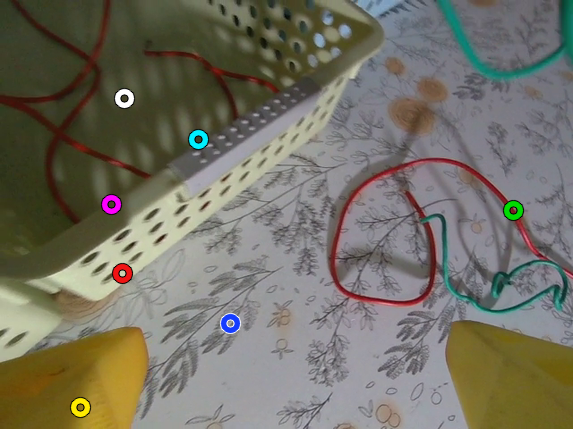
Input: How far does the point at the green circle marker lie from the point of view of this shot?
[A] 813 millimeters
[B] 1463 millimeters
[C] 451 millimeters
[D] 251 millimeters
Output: D
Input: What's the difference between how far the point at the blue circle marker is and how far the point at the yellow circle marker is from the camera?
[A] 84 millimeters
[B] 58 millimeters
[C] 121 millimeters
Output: C
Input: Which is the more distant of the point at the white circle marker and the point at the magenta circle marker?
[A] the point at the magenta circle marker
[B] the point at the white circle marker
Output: B
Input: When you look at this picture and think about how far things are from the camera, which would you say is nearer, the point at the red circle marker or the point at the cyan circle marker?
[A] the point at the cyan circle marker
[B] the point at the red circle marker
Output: B
